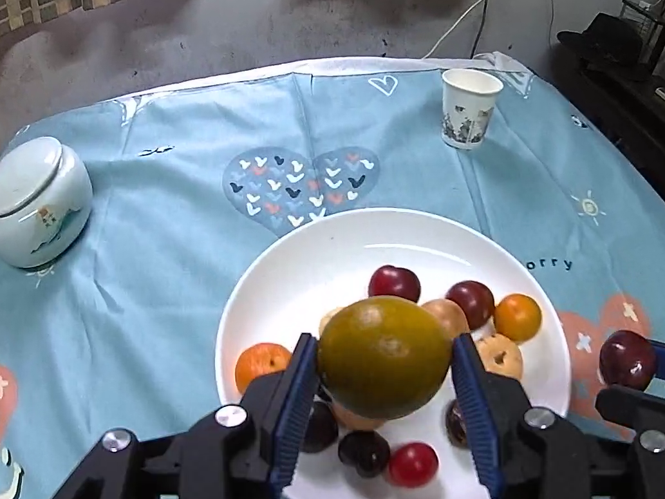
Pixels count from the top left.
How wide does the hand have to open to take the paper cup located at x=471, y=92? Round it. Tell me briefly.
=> Roughly 0.06 meters.
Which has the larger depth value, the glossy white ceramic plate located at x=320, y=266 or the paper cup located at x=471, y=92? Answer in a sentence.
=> It's the paper cup.
